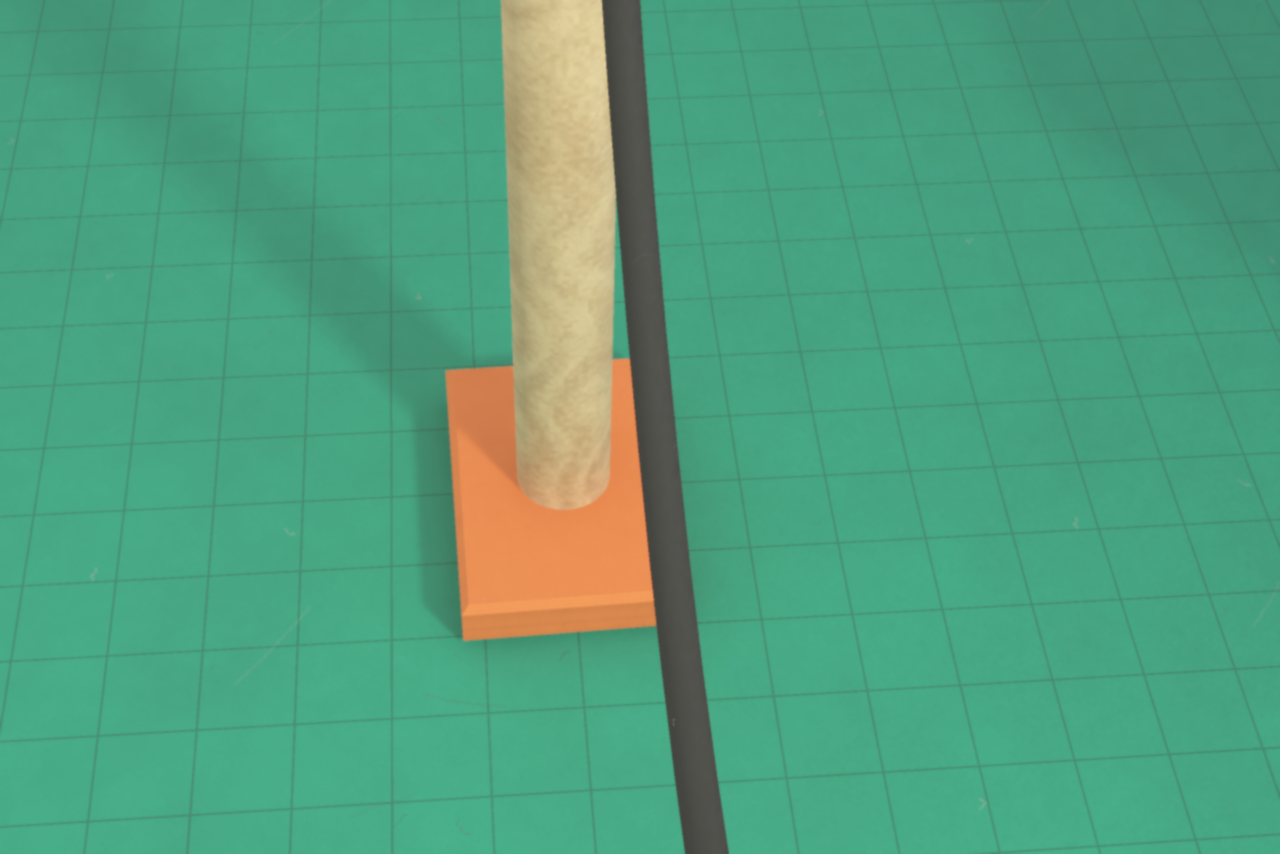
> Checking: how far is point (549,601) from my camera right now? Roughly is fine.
51 cm.
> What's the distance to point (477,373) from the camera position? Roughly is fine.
56 cm.
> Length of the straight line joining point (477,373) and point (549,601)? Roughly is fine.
8 cm.
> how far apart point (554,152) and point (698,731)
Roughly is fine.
20 cm.
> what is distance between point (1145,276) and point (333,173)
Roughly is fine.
27 cm.
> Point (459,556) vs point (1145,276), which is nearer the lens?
Point (459,556).
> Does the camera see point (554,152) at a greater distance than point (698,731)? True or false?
True.
